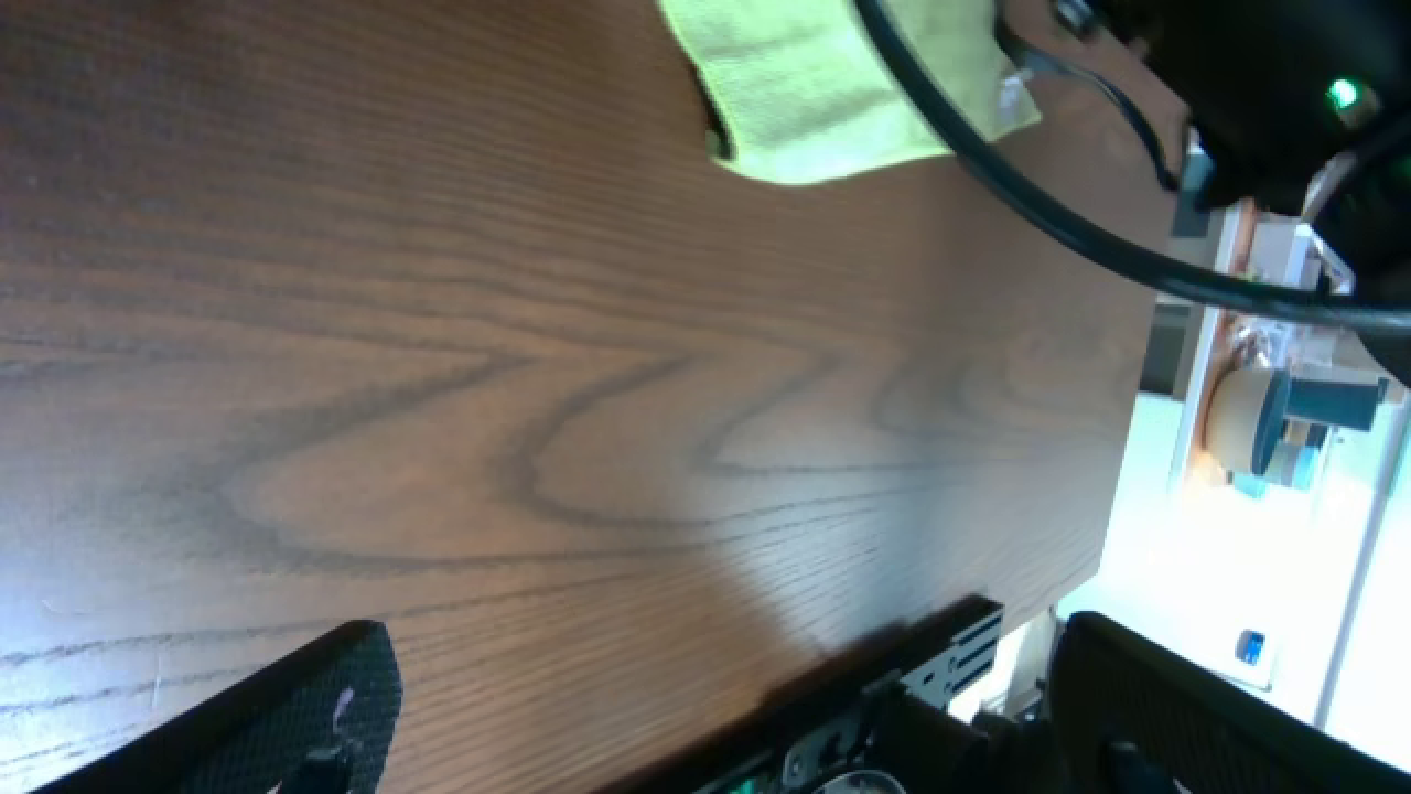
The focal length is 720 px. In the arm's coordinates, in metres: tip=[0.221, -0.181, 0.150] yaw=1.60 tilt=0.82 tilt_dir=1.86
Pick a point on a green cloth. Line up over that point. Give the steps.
Green cloth: at (821, 120)
Spot straight below the gripper: (299, 408)
Error right in the picture: about 0.228 m
Error up in the picture: about 0.093 m
Picture right, in the arm's axes = (cos(yaw), sin(yaw)) = (cos(1.60), sin(1.60)) = (-0.029, 1.000)
Picture up, in the arm's axes = (-sin(yaw), cos(yaw)) = (-1.000, -0.029)
Move = error right * picture right + error up * picture up = 0.228 * (-0.029, 1.000) + 0.093 * (-1.000, -0.029) = (-0.100, 0.225) m
Goal = tip + move = (0.221, -0.181) + (-0.100, 0.225) = (0.121, 0.044) m
Length of the move = sqrt((-0.100)^2 + 0.225^2) = 0.246 m
Lined up to begin with (within 0.02 m)? 0.246 >= 0.02, so no
